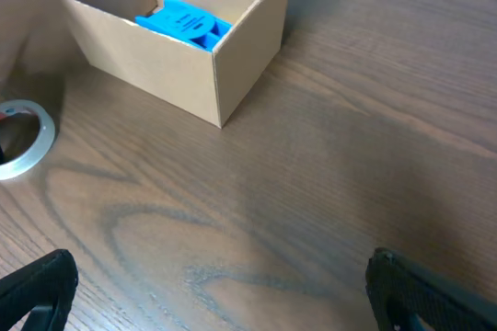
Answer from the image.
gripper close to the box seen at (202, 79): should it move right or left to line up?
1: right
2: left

2

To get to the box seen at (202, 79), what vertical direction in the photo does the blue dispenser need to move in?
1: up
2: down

2

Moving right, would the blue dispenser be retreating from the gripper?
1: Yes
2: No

2

